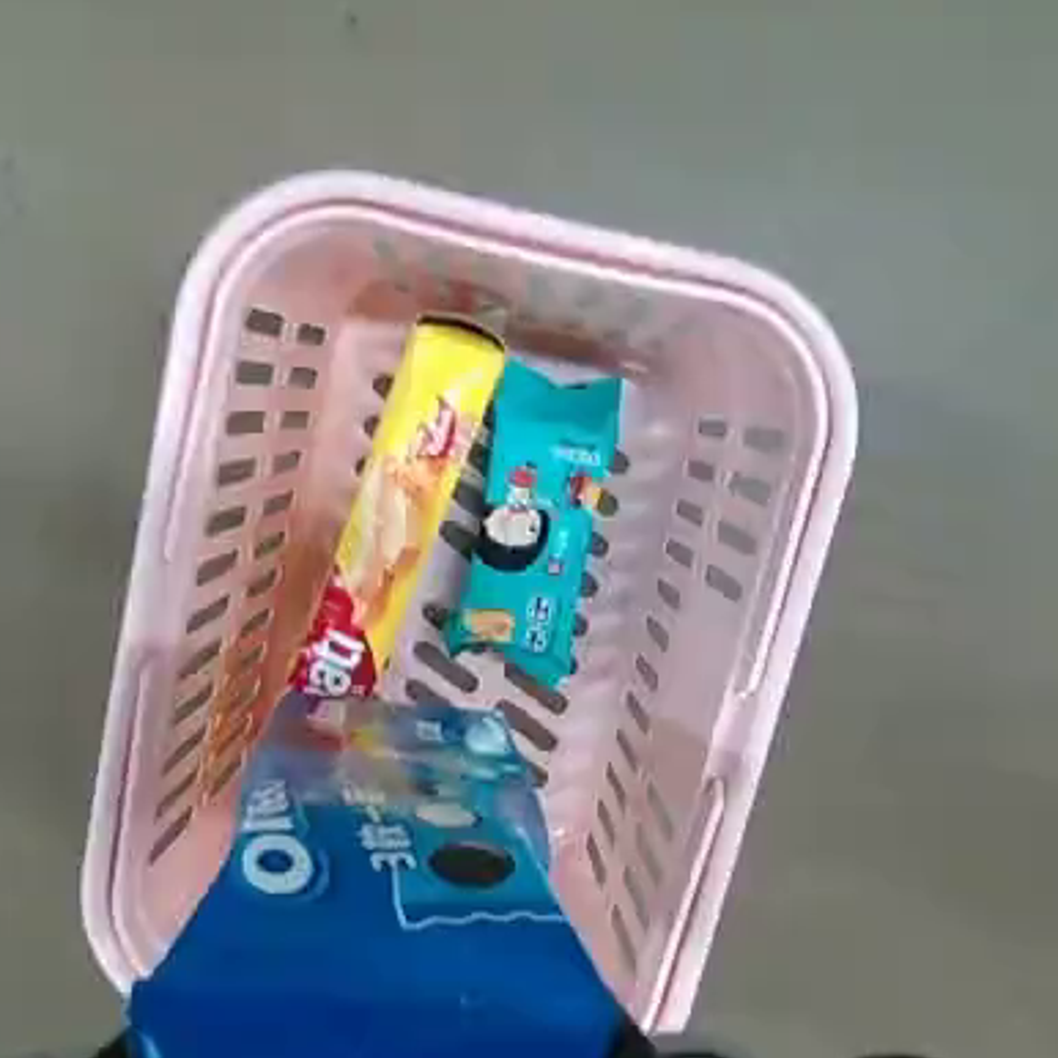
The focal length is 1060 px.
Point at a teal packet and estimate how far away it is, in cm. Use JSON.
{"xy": [555, 434], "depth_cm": 42.2}
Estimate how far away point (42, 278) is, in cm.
45.0
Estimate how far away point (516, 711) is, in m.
0.479
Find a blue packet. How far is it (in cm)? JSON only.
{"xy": [379, 1004], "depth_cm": 12.0}
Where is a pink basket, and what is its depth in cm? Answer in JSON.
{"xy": [256, 448], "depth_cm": 37.3}
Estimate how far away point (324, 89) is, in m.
0.432
